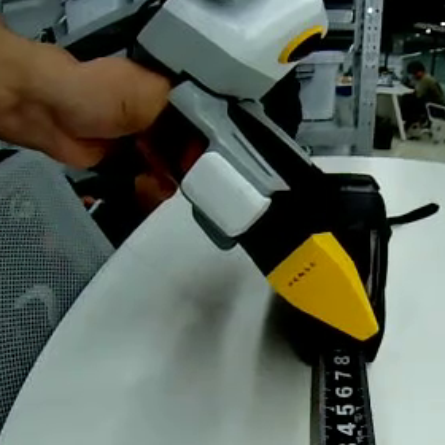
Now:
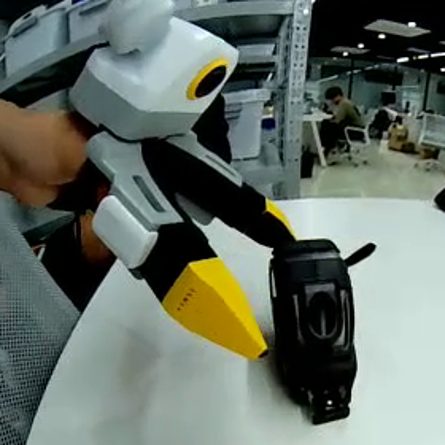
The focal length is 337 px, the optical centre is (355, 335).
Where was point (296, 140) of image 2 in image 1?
[370, 104]
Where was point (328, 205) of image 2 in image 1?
[395, 164]
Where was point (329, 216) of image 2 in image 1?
[396, 175]
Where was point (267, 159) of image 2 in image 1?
[341, 122]
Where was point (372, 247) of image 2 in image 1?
[435, 207]
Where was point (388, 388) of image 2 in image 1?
[426, 361]
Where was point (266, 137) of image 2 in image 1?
[341, 102]
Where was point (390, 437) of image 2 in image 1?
[415, 421]
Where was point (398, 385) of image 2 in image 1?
[438, 360]
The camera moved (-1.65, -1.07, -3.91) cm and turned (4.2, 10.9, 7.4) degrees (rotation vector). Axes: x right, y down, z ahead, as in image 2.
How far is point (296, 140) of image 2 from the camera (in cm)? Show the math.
Match in image 1: (370, 104)
Lens distortion: too large to triangulate
Depth by eye ~ 86.0 cm
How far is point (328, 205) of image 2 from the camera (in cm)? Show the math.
Match in image 1: (395, 164)
Lens distortion: too large to triangulate
Depth by eye ~ 52.4 cm
